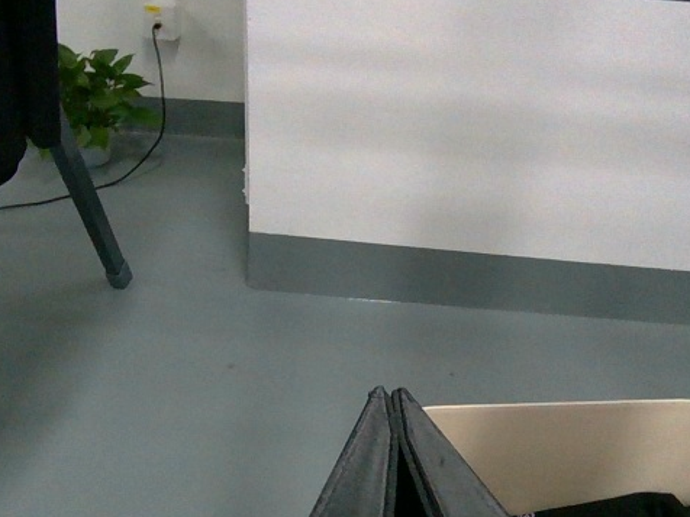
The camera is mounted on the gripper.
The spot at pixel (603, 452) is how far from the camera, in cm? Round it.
59
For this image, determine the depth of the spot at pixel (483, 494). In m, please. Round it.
0.07
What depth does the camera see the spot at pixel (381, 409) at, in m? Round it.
0.09
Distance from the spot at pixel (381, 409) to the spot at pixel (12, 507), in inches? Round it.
30
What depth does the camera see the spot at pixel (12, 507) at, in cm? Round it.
67
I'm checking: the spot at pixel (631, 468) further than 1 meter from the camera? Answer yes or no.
no
